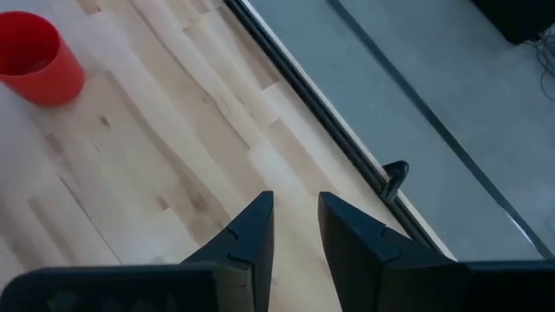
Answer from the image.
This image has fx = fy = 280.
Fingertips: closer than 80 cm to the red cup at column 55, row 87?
Yes.
